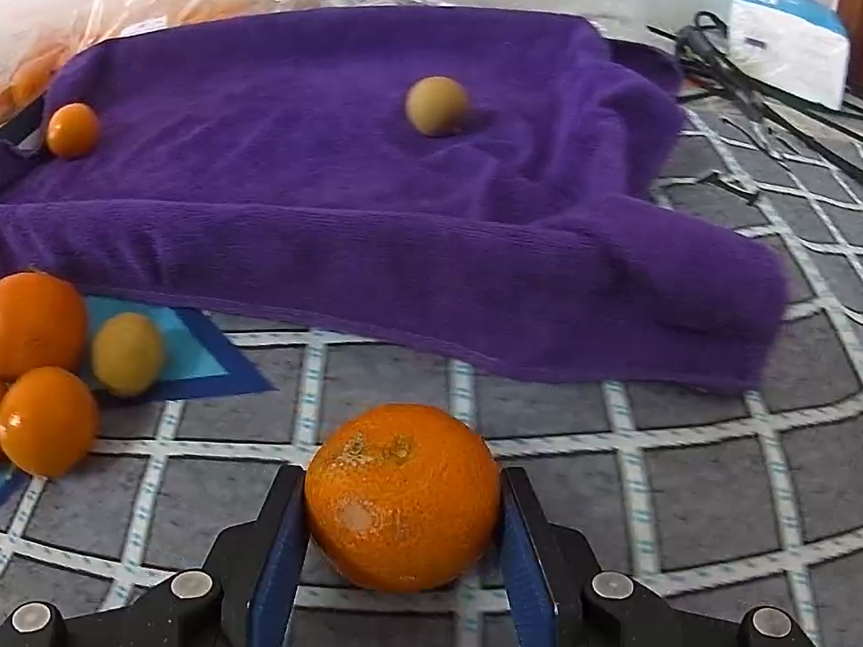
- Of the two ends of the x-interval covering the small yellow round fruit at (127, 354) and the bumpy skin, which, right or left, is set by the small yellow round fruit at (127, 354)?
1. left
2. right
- 1
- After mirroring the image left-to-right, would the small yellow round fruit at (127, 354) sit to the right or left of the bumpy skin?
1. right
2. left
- 1
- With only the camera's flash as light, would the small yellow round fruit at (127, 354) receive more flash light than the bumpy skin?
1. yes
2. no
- 2
